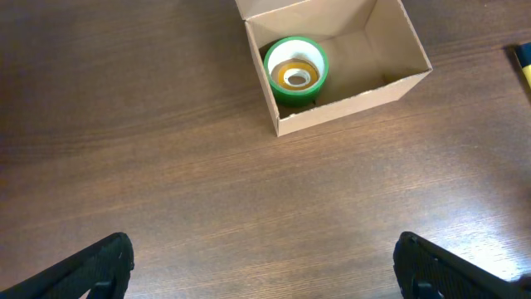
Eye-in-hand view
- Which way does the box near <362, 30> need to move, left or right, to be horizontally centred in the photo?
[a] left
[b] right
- [a] left
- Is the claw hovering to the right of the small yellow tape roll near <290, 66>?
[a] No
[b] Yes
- [a] No
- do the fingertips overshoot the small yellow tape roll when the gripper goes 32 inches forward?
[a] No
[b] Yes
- [b] Yes
